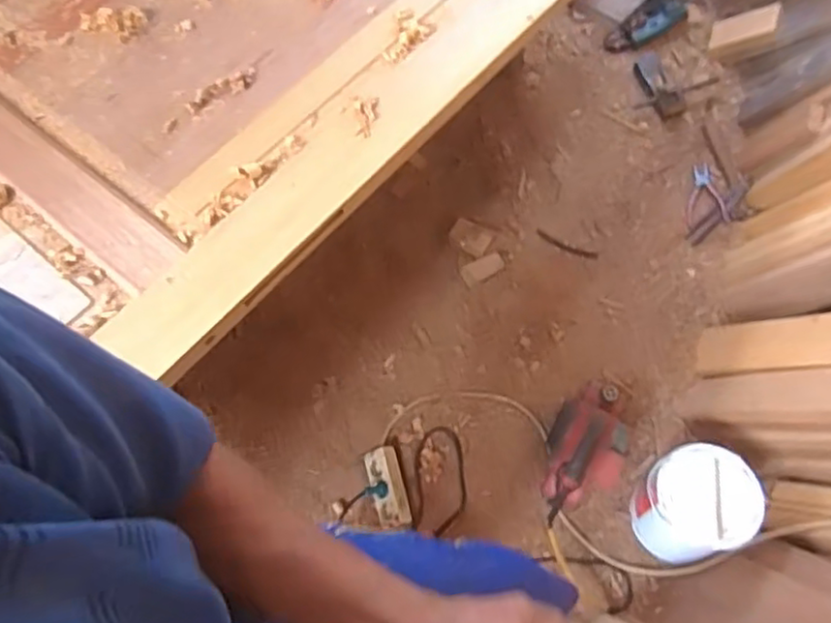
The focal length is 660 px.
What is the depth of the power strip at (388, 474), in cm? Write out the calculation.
Edge pixels: (377, 447), (397, 528)
Physical size across the view ≈ 16.8 cm
Size in pixels = √((397 − 377)² + (528 − 447)²) = 83 px
Depth = focal length × physical size ÷ size in pixels = 660 × 16.8 ÷ 83 = 133.6 cm
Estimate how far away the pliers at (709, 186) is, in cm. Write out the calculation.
Edge pixels: (693, 165), (692, 226)
Physical size across the view ≈ 14.8 cm
Size in pixels = √((693 − 692)² + (226 − 165)²) = 61 px
Depth = focal length × physical size ÷ size in pixels = 660 × 14.8 ÷ 61 = 160.1 cm
